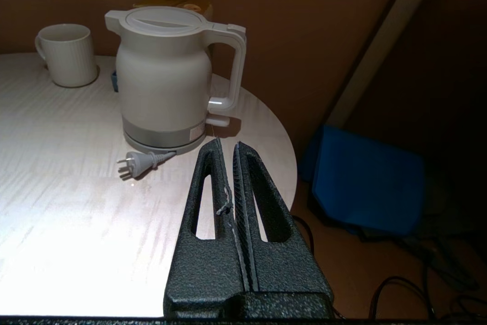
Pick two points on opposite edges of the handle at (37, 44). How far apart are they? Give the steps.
Physical size ~ 3.9 cm
Edge pixels: (36, 36), (41, 57)
Size in pixels = sqrt((41 - 36)**2 + (57 - 36)**2) = 22 px
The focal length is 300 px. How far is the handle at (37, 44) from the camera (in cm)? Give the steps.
Distance = focal length * physical size / size in pixels = 300 * 3.9 / 22 = 53.2 cm
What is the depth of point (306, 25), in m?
0.603
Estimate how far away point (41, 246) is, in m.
0.327
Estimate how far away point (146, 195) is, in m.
0.390
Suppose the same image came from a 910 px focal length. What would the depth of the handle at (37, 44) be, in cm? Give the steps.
Distance = focal length * physical size / size in pixels = 910 * 3.9 / 22 = 161.3 cm
